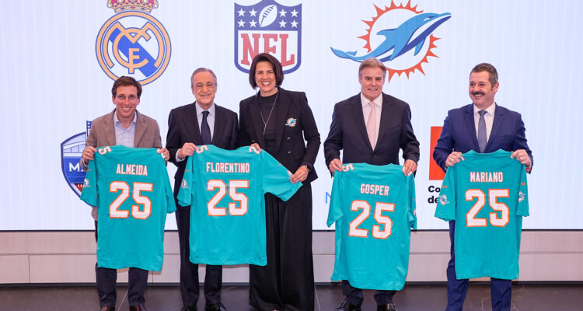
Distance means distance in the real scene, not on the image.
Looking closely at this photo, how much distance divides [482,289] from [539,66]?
7.06 ft

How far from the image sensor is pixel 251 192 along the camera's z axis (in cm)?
316

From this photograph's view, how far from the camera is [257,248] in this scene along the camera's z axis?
3.20m

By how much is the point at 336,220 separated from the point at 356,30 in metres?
1.82

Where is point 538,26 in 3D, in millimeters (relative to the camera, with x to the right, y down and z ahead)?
(2278, -1195, 3996)

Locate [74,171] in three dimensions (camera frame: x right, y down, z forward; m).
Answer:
(-2.01, 0.15, 4.00)

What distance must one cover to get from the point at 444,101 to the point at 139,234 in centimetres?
289

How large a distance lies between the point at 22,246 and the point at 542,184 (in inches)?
195

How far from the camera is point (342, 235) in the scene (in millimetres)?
3174

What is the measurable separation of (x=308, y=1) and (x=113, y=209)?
242cm

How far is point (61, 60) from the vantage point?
3.92 m

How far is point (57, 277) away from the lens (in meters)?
4.10

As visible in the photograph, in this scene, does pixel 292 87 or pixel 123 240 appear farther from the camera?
pixel 292 87

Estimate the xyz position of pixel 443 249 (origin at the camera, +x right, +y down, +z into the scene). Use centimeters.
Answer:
(146, 90, 416)

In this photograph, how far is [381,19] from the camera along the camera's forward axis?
12.9 feet

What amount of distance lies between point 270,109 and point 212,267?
1283 millimetres

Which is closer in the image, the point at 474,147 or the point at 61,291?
the point at 474,147

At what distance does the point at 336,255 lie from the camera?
3.15 m

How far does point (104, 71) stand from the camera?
394 cm

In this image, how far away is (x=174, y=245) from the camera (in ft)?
13.5

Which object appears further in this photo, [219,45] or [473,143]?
[219,45]
